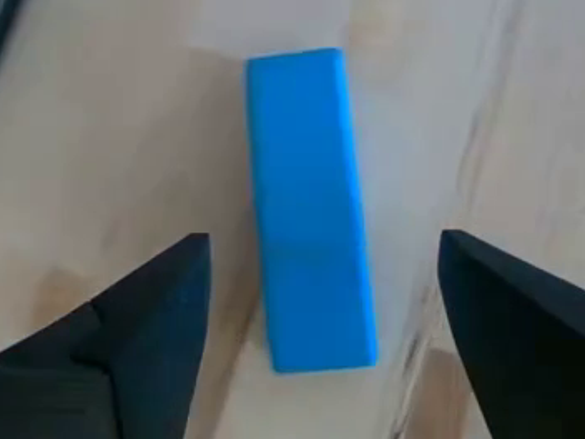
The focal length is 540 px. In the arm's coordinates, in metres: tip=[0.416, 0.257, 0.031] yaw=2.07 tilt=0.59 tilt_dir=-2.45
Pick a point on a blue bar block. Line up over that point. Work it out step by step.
Blue bar block: at (309, 207)
Going straight down, the gripper lands at: (335, 256)
Offset right in the picture ≈ -0.006 m
Offset up in the picture ≈ 0.011 m
Picture right, in the arm's axes = (cos(yaw), sin(yaw)) = (cos(2.07), sin(2.07)) = (-0.479, 0.878)
Picture up, in the arm's axes = (-sin(yaw), cos(yaw)) = (-0.878, -0.479)
Move = offset right · picture right + offset up · picture up = -0.006 · (-0.479, 0.878) + 0.011 · (-0.878, -0.479) = (-0.007, -0.011) m
Goal = tip + move = (0.416, 0.257) + (-0.007, -0.011) = (0.409, 0.246) m
Length of the move = √((-0.007)² + (-0.011)²) = 0.013 m
Lined up already (within 0.02 m)? 0.013 < 0.02, so yes
